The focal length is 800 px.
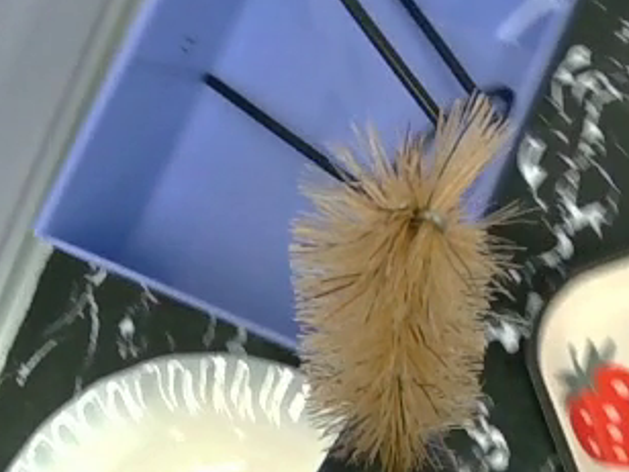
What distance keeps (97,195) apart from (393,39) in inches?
6.57

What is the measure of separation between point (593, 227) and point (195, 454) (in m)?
0.22

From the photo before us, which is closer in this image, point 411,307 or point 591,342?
point 411,307

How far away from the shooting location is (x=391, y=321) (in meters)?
0.10

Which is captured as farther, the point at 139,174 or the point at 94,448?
the point at 139,174

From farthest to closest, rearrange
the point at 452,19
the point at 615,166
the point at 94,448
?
the point at 452,19
the point at 615,166
the point at 94,448

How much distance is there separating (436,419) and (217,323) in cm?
30.4

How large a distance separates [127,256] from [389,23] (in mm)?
178

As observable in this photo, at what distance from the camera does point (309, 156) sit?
16.02 inches

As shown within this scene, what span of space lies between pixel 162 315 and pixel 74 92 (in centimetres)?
14.3

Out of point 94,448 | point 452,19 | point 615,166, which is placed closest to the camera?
point 94,448

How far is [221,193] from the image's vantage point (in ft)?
1.36

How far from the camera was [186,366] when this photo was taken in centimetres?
35.8

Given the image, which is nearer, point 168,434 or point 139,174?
point 168,434

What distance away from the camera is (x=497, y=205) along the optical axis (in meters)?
0.40

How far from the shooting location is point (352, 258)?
0.10 metres

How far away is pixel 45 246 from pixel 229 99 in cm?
12.1

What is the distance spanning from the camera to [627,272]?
14.29 inches

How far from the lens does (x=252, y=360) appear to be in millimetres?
354

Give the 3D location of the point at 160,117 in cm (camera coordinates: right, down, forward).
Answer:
(-7.2, -5.5, 39.9)

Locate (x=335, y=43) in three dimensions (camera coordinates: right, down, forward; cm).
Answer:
(1.2, -9.7, 42.4)

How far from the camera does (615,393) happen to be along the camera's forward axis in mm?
359

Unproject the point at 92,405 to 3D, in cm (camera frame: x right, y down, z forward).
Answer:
(-9.8, 7.6, 35.9)
